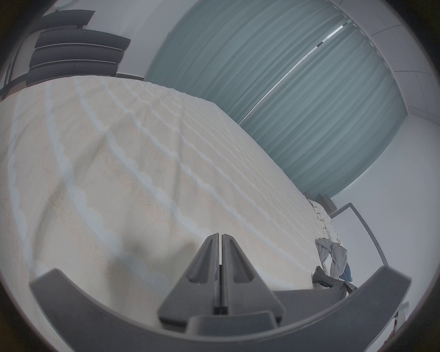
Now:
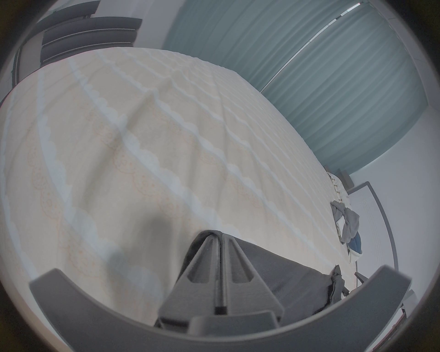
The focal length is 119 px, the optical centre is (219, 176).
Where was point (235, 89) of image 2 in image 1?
[209, 128]
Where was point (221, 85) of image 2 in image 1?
[190, 127]
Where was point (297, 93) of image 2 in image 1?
[276, 124]
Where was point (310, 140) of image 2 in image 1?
[290, 169]
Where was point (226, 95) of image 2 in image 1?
[191, 143]
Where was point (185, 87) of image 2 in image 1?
[128, 143]
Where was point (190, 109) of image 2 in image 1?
[120, 194]
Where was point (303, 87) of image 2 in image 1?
[282, 118]
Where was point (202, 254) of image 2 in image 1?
on the gripper
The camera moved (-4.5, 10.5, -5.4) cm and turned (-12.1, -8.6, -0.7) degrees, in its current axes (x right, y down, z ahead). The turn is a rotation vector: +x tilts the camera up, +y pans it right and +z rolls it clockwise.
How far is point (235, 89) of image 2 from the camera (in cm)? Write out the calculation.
Match in image 1: (209, 128)
Lens distortion: too large to triangulate
Depth: about 43.6 cm
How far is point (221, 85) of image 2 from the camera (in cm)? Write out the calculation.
Match in image 1: (190, 127)
Lens distortion: too large to triangulate
Depth: about 35.5 cm
